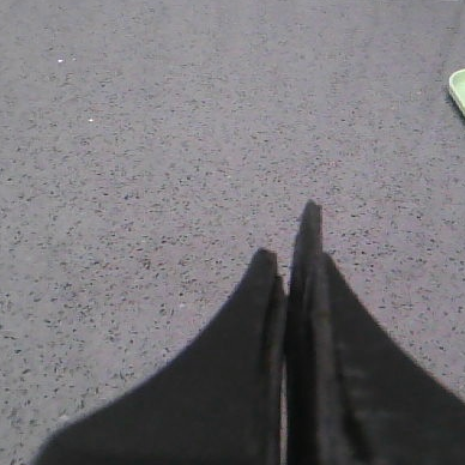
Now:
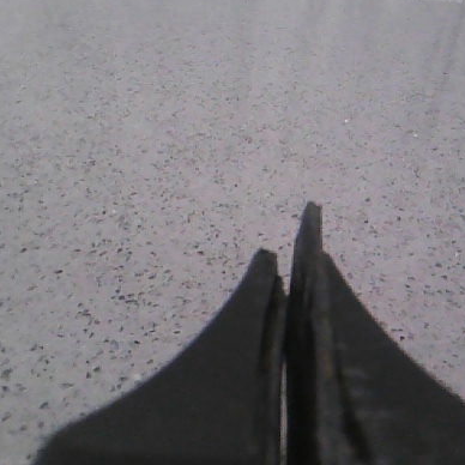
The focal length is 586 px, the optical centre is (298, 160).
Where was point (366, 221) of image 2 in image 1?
hidden
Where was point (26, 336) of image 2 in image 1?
out of view
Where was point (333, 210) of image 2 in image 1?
hidden
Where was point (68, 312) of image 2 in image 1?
out of view
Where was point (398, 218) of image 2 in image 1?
hidden
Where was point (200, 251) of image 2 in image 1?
hidden
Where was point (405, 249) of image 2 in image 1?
hidden
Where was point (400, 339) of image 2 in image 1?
out of view
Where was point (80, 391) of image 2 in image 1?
out of view
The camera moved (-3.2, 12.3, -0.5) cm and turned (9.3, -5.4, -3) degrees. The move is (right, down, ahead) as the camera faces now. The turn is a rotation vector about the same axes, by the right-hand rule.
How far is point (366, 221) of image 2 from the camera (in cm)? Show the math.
Match in image 1: hidden, so can't triangulate
Estimated depth: about 27.6 cm
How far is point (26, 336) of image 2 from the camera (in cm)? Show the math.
Match in image 1: out of view, so can't triangulate
Estimated depth: about 19.6 cm
